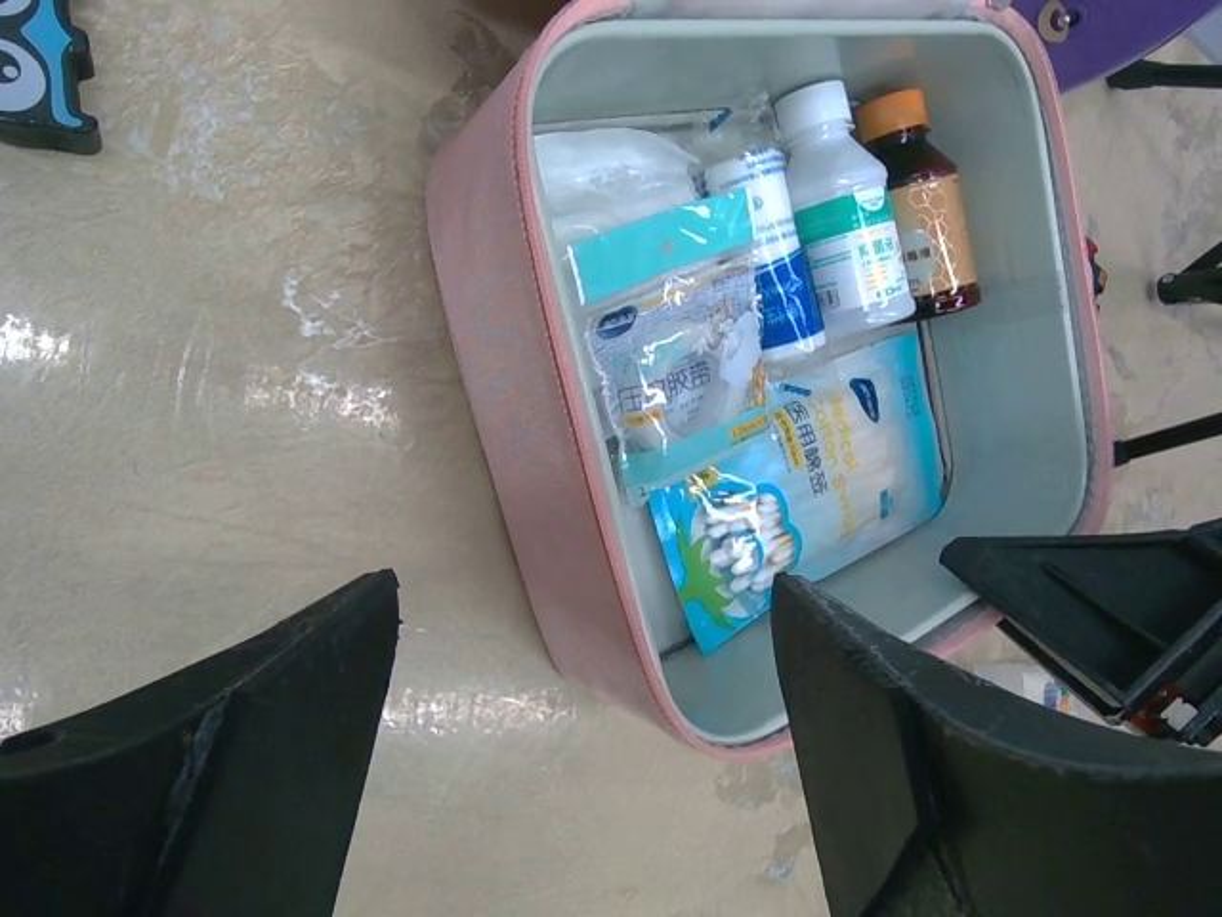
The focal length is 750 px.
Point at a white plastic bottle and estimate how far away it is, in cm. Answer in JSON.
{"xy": [837, 182], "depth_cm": 29.5}
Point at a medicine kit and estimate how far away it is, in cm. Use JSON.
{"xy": [690, 444], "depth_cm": 27.2}
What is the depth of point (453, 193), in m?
0.220
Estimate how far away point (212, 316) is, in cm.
22.3
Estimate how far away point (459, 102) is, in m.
0.262
